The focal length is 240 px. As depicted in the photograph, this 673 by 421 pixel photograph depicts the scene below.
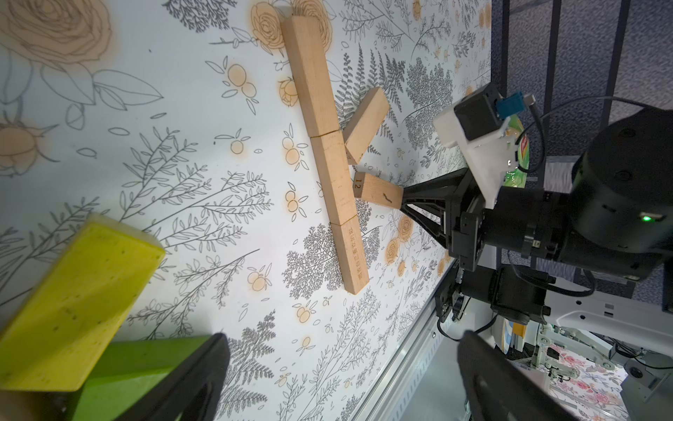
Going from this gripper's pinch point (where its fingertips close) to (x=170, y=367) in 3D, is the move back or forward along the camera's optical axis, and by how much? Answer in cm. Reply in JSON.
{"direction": "forward", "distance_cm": 2.3}

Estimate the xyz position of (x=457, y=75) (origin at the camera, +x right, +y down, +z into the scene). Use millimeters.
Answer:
(192, -204, 386)

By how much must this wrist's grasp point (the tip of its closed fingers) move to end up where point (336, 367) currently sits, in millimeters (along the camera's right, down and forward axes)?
(-3, 108, 157)

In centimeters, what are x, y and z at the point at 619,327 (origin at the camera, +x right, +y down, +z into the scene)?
(37.7, 14.9, 31.7)

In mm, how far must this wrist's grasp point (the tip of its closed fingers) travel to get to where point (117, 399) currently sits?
102

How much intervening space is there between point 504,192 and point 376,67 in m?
0.17

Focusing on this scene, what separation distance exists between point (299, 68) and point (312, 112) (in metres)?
0.03

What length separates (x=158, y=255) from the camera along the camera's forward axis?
0.11 m

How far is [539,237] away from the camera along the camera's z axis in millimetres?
203

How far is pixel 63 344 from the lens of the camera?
0.09 m

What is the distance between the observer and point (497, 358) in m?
0.07

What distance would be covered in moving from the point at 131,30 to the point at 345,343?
0.931 feet

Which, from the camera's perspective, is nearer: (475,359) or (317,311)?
(475,359)

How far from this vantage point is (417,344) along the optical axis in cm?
39.1

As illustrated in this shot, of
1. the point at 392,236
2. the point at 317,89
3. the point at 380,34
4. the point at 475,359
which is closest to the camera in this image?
the point at 475,359

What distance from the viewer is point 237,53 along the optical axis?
0.490ft

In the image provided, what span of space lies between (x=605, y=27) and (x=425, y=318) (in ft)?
1.96

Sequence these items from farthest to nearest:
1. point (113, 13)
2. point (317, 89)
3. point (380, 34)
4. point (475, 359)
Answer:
point (380, 34), point (317, 89), point (113, 13), point (475, 359)

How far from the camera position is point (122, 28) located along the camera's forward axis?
0.370 feet

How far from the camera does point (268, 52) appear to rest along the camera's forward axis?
164 millimetres

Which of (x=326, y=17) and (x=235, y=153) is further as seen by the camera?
(x=326, y=17)

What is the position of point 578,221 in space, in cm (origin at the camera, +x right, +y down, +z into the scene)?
(17.2, 0.8, 16.9)

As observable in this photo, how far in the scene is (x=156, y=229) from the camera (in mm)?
130

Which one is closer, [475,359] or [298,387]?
[475,359]

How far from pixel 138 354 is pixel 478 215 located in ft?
0.82

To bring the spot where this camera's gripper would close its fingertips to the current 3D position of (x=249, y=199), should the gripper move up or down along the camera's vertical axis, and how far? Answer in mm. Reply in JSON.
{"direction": "up", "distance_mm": 57}
